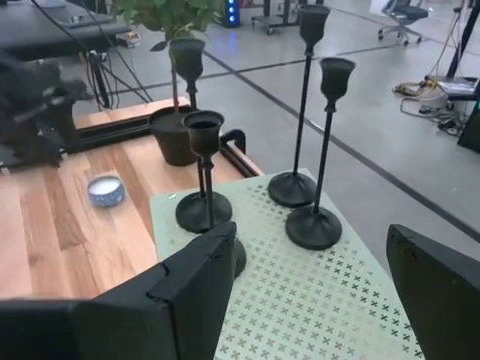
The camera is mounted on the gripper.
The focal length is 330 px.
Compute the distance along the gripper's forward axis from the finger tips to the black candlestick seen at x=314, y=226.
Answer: 9.6in.
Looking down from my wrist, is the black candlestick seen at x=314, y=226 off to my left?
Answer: No.
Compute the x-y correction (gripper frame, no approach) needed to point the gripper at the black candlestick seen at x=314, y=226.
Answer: Right: 1.1in, down: 5.1in.
